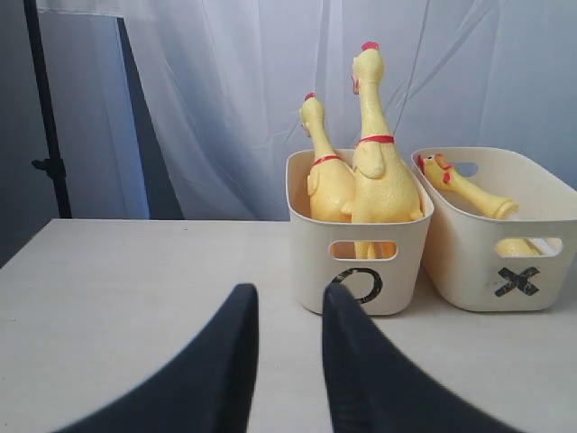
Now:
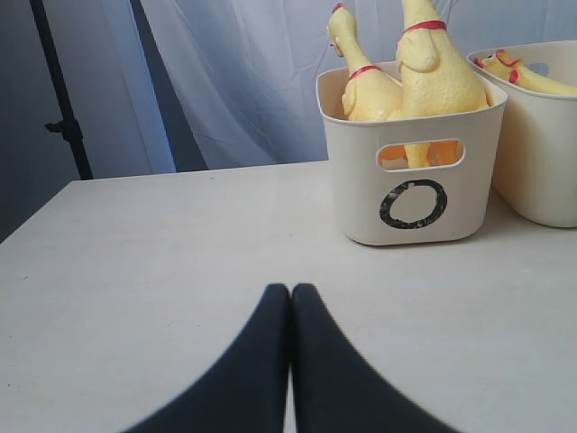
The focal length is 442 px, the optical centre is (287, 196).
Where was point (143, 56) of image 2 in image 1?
[130, 102]
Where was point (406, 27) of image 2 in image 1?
[362, 136]
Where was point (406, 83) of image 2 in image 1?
[358, 185]
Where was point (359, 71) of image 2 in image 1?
[323, 159]
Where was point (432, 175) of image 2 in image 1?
[371, 265]
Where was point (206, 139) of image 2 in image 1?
[181, 180]
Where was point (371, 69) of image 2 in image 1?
[333, 158]
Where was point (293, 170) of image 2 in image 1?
[259, 230]
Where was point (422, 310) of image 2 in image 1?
hidden
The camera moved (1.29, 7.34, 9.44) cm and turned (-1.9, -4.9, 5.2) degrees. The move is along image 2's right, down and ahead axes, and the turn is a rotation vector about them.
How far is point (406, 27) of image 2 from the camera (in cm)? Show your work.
Match in image 1: (362, 136)
Lens distortion: small
Without the rotation = (362, 136) rotated by (1.9, 4.9, -5.2) degrees = (395, 111)
Shift in y = 111 - 27 = 84 px
Pixels from centre = 111 - 196 = -85 px
Depth = (focal length * move down - pixels from centre * move ahead) / shift = (442 * 7.34 - (-85) * 9.44) / 84 = (3244.28 - (-802.4)) / 84 = 4046.68 / 84 = 48.2 cm
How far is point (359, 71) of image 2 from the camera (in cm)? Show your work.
Match in image 1: (323, 159)
Lens distortion: small
Without the rotation = (323, 159) rotated by (1.9, 4.9, -5.2) degrees = (357, 139)
Shift in y = 139 - 71 = 68 px
Pixels from centre = 139 - 196 = -57 px
Depth = (focal length * move down - pixels from centre * move ahead) / shift = (442 * 7.34 - (-57) * 9.44) / 68 = (3244.28 - (-538.08)) / 68 = 3782.36 / 68 = 55.6 cm
